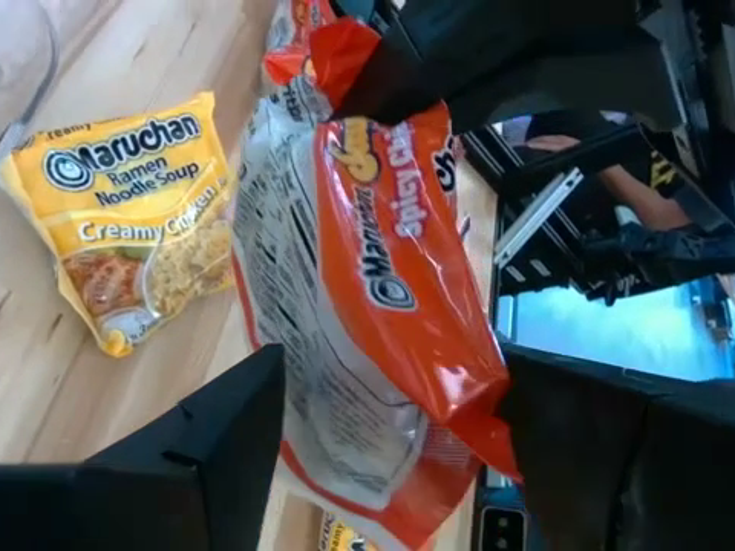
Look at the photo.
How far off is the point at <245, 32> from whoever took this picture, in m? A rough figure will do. That's 0.42 meters.
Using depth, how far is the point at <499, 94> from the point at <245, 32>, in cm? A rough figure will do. ~35 centimeters
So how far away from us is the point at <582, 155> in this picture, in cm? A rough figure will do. Somewhere near 63 centimeters.
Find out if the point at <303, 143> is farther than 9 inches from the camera No
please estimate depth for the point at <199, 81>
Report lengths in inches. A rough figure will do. It's 14 inches away.
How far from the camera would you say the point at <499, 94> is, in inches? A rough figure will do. Estimated at 5 inches.
